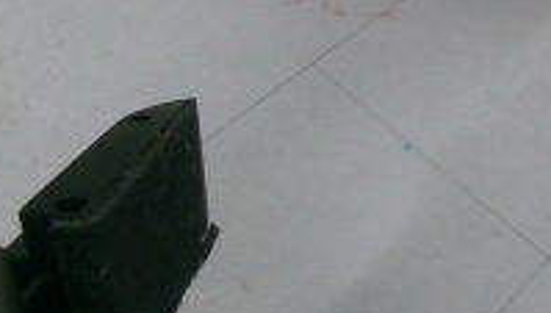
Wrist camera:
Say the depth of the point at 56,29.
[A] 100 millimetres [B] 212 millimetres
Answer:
[B]
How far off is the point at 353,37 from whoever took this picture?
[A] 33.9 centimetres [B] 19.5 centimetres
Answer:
[B]
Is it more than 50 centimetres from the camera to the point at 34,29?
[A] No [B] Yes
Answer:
[A]
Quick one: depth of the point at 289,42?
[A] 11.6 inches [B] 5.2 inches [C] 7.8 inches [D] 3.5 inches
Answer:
[C]
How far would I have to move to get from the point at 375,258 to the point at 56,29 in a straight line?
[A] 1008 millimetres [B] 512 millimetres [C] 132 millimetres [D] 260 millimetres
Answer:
[C]
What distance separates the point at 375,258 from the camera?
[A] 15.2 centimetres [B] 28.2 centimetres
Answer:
[A]
